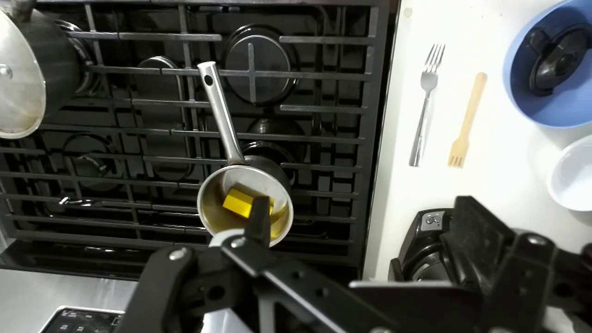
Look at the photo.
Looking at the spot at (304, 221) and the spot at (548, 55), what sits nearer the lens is the spot at (548, 55).
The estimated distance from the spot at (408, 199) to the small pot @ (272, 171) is 265 mm.
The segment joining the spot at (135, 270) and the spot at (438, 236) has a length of 588 mm.
